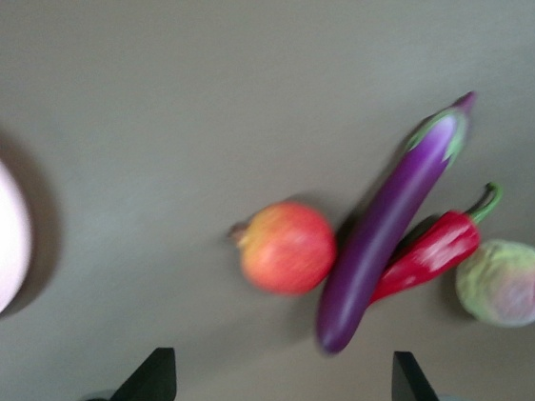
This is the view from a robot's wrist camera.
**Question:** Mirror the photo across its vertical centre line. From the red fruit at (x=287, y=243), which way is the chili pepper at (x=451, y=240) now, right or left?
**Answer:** left

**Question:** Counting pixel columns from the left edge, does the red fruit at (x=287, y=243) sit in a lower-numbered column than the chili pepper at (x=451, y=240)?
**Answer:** yes

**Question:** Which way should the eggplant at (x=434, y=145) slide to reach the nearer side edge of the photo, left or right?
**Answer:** right

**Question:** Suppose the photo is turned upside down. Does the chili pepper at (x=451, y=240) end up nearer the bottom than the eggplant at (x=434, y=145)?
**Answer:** no

